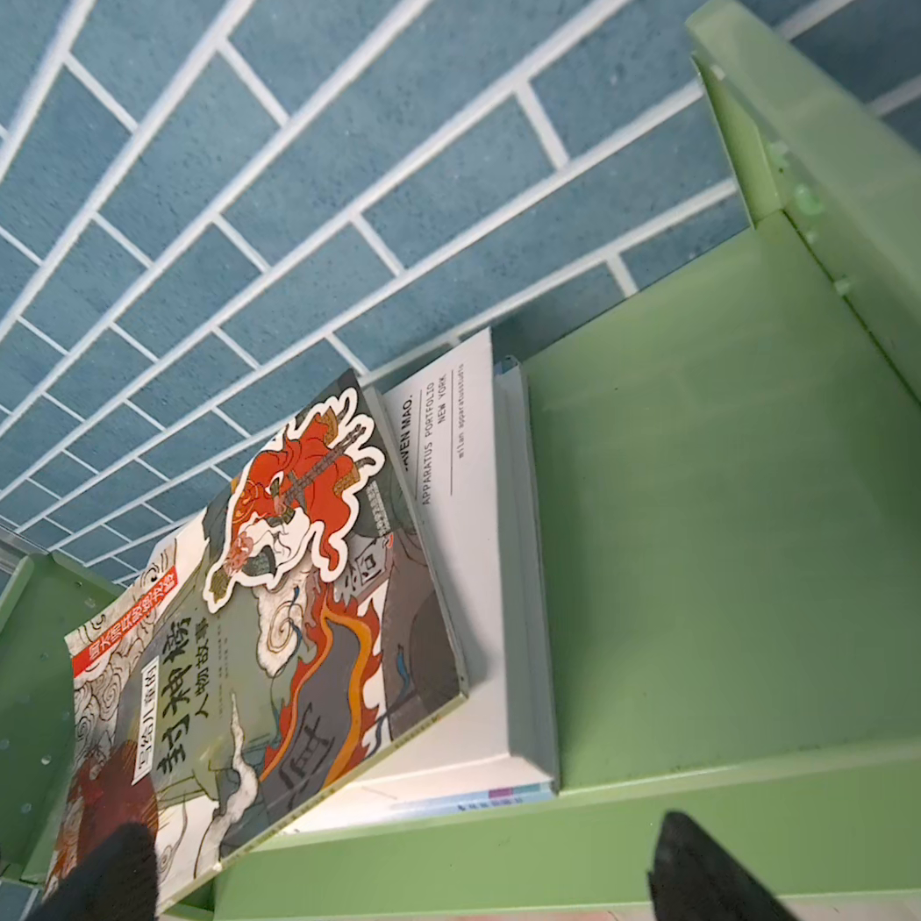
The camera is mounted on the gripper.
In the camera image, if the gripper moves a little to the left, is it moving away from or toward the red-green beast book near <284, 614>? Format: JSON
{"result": "toward"}
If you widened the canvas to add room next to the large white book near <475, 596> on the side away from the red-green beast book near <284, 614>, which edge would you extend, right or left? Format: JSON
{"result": "right"}
